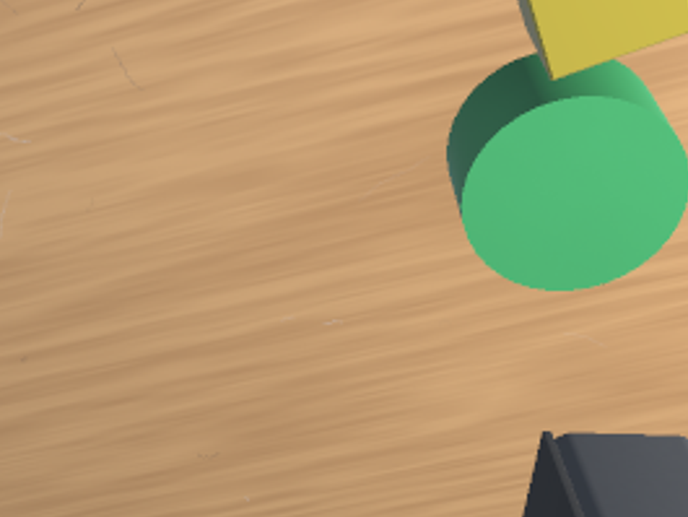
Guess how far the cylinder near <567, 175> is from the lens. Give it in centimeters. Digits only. 30
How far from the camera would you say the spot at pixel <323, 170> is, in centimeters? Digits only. 33
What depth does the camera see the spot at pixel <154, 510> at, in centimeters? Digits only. 39
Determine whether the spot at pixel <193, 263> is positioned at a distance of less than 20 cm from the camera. No
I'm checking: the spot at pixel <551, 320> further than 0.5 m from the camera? No
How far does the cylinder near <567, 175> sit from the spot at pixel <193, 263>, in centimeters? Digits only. 10
